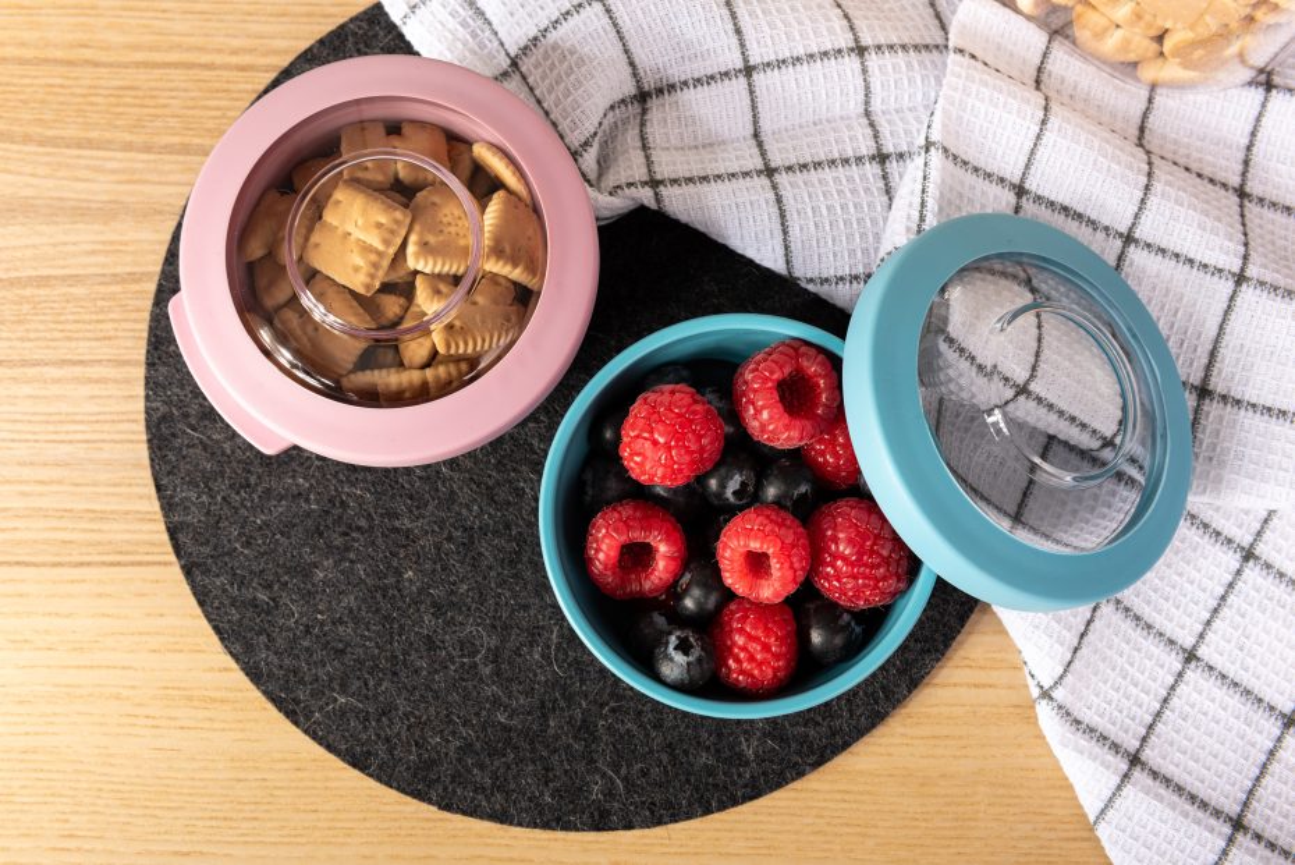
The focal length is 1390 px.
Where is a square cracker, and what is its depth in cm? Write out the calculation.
Position in the image: (357, 237)
Edge pixels: (339, 282), (375, 192)
Span in pixels = sqrt((375 - 339)**2 + (282 - 192)**2) = 97 px
True span ~ 2.1 cm
Distance = focal length * true span / span in pixels = 1390 * 2.1 / 97 = 30.1 cm
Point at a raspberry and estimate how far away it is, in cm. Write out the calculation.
Position in the image: (857, 555)
Edge pixels: (829, 503), (884, 603)
Span in pixels = sqrt((884 - 829)**2 + (603 - 503)**2) = 114 px
True span ~ 2.6 cm
Distance = focal length * true span / span in pixels = 1390 * 2.6 / 114 = 31.7 cm
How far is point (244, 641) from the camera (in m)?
0.349
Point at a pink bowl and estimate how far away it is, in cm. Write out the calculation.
Position in the image: (302, 135)
Edge pixels: (202, 386), (557, 139)
Span in pixels = sqrt((557 - 202)**2 + (386 - 139)**2) = 432 px
True span ~ 9.7 cm
Distance = focal length * true span / span in pixels = 1390 * 9.7 / 432 = 31.2 cm
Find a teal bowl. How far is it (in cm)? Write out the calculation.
Position in the image: (573, 525)
Edge pixels: (617, 355), (762, 715)
Span in pixels = sqrt((762 - 617)**2 + (715 - 355)**2) = 388 px
True span ~ 9.1 cm
Distance = focal length * true span / span in pixels = 1390 * 9.1 / 388 = 32.6 cm
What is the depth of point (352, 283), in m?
0.311
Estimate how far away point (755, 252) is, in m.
0.350
